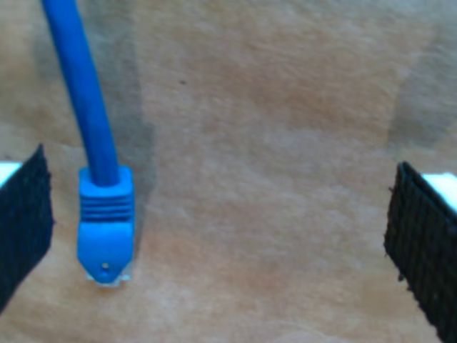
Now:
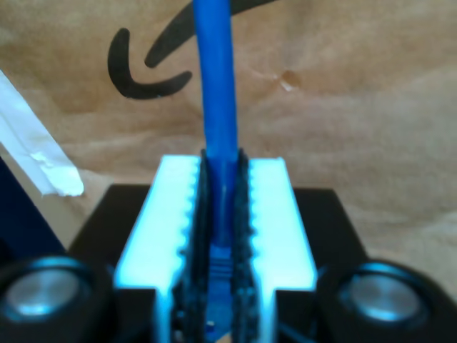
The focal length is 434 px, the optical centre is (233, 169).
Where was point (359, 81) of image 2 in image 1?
out of view
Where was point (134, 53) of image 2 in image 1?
out of view
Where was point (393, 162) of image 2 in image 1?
out of view
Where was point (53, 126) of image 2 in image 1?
out of view
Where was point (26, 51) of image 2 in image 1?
out of view
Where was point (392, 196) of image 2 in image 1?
out of view
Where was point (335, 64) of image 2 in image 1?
out of view
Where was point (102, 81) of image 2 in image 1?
out of view
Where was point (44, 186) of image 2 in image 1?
out of view
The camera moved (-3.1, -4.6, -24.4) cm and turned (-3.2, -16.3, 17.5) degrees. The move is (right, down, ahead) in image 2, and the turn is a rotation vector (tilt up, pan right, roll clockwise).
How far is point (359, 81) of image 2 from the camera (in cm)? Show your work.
Match in image 1: out of view, so can't triangulate
Depth by eye ≈ 29.3 cm
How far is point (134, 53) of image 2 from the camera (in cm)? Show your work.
Match in image 1: out of view, so can't triangulate
Depth by eye ≈ 28.9 cm
